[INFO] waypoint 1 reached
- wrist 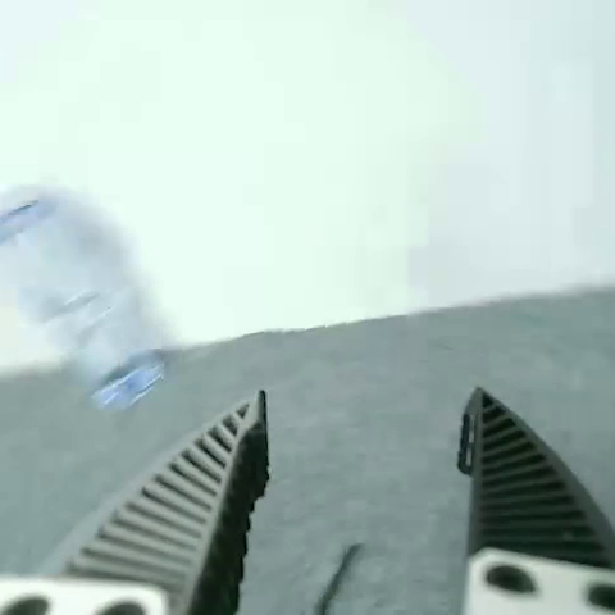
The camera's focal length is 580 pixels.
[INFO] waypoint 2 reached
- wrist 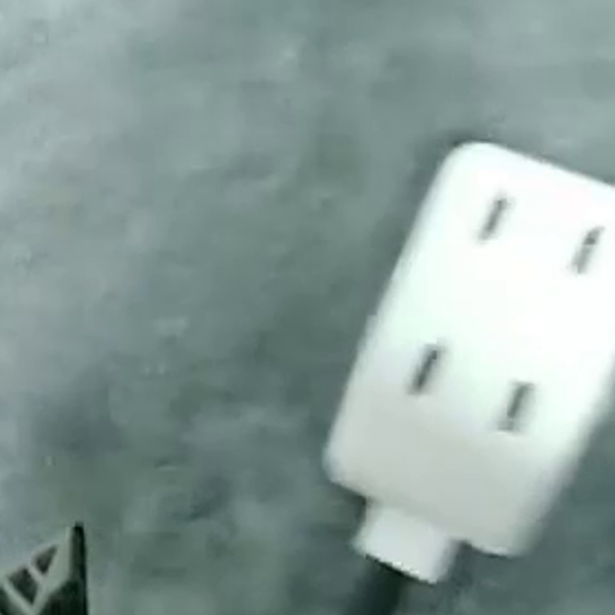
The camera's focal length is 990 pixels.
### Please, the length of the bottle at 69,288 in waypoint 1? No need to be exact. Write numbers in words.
two hundred thirteen millimetres

